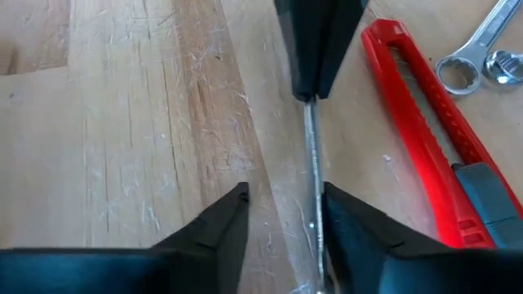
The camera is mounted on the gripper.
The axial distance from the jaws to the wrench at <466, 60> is 5 cm.
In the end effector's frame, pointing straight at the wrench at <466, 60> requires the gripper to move up.
